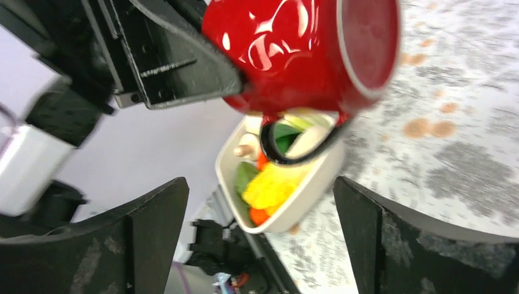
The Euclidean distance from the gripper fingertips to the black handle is 4.3 centimetres.
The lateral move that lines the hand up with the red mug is 2.3 centimetres to the right.
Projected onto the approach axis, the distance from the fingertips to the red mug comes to 2.5 centimetres.
